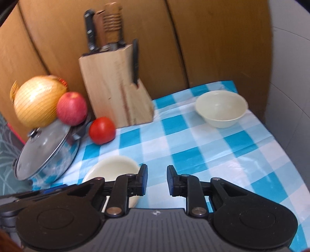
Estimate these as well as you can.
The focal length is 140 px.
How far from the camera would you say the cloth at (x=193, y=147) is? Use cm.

27.8 cm

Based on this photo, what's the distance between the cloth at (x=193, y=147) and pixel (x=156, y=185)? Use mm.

102 mm

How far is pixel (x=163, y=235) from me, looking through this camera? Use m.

0.043 m

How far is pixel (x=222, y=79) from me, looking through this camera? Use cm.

41.7 cm

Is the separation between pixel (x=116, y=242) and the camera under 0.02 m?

no

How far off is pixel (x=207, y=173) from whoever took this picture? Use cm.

23.0 cm

